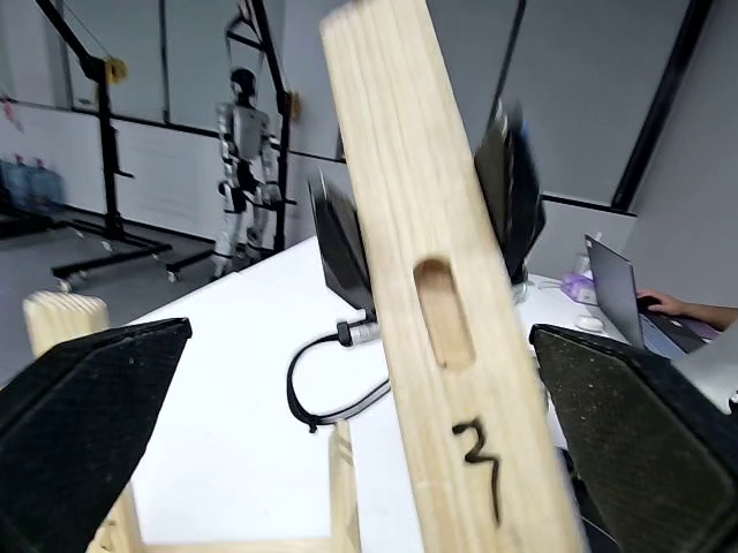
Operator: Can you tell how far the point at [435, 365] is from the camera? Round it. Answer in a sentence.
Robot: Measured from the camera, the point at [435, 365] is 11 centimeters away.
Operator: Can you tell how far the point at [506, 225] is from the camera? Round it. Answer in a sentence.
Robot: Measured from the camera, the point at [506, 225] is 11 centimeters away.
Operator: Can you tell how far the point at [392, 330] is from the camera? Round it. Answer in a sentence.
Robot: Measured from the camera, the point at [392, 330] is 11 centimeters away.
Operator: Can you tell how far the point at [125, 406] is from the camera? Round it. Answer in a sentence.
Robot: Measured from the camera, the point at [125, 406] is 7 centimeters away.
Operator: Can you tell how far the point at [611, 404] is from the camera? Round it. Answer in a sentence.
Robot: Measured from the camera, the point at [611, 404] is 7 centimeters away.
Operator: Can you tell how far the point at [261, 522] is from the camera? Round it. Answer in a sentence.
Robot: Measured from the camera, the point at [261, 522] is 35 centimeters away.
